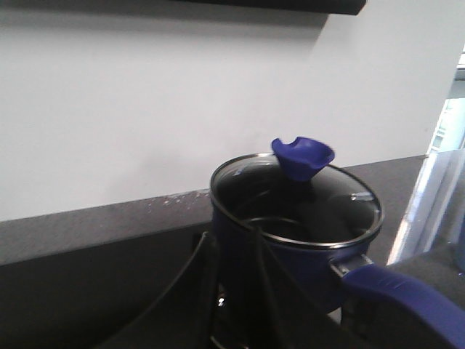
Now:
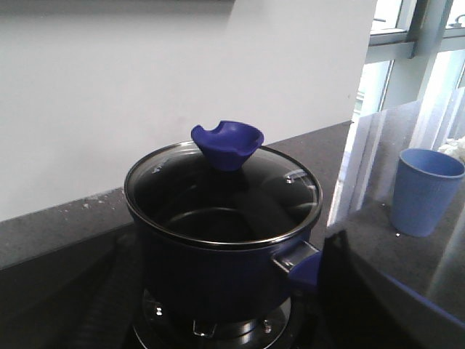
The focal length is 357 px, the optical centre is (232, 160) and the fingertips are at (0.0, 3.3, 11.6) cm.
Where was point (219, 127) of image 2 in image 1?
[296, 142]
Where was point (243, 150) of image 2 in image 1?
[315, 164]
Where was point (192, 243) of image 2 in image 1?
[263, 236]
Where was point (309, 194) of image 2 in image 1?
[372, 214]
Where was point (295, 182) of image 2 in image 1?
[359, 201]
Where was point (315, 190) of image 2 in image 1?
[378, 213]
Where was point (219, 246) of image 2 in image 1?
[285, 243]
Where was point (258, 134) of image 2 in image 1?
[330, 151]
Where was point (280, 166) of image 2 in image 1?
[347, 186]
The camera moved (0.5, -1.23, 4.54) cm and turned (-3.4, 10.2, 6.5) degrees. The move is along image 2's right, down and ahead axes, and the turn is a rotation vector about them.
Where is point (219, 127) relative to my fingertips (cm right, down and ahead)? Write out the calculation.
Match in image 1: (296, 142)
Lens distortion: small
Corrected for the turn = (296, 142) rotated by (3.4, -10.2, -6.5) degrees = (228, 118)
Disparity in x = 228 - 219 = 9 px, too small to triangulate
Depth by eye: about 31.5 cm
Right of the camera = (x - centre x) * depth / focal length = (219 - 232) * 31.5 / 357 = -1.1 cm
Down from the camera = (y - centre y) * depth / focal length = (127 - 160) * 31.5 / 357 = -2.9 cm
Offset = (right, down, depth) - fingertips = (-1.1, -2.9, 31.5) - (0.0, 3.3, 11.6) = (-1.1, -6.2, 19.9) cm
Between the fingers? no
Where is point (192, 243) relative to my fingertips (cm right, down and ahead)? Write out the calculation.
Match in image 1: (263, 236)
Lens distortion: small
Corrected for the turn = (263, 236) rotated by (3.4, -10.2, -6.5) degrees = (207, 214)
Disparity in y = 214 - 243 = -29 px
Pixels from centre = 214 - 160 = 54 px
Depth = (focal length * move down - pixels from centre * move ahead) / disparity = (357 * (-1.23) - 54 * 4.54) / (-29) = (-439.11 - 245.16) / (-29) = -684.27 / (-29) = 23.6 cm
Right of the camera = (x - centre x) * depth / focal length = (192 - 232) * 23.6 / 357 = -2.6 cm
Down from the camera = (y - centre y) * depth / focal length = (243 - 160) * 23.6 / 357 = 5.5 cm
Offset = (right, down, depth) - fingertips = (-2.6, 5.5, 23.6) - (0.0, 3.3, 11.6) = (-2.6, 2.2, 12.0) cm
Between the fingers? no
